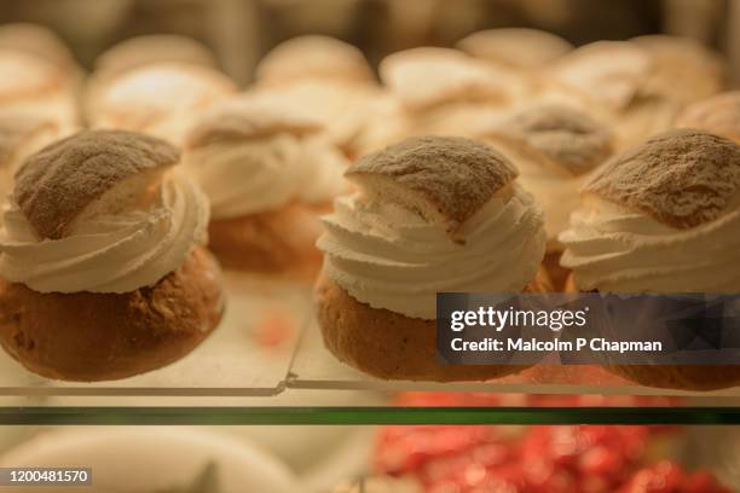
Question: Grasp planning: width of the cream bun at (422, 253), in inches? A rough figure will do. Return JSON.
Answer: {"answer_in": 4}

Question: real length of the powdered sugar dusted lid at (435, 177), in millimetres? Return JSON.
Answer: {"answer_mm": 61}

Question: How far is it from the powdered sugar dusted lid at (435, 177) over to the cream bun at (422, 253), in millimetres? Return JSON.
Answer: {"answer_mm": 28}

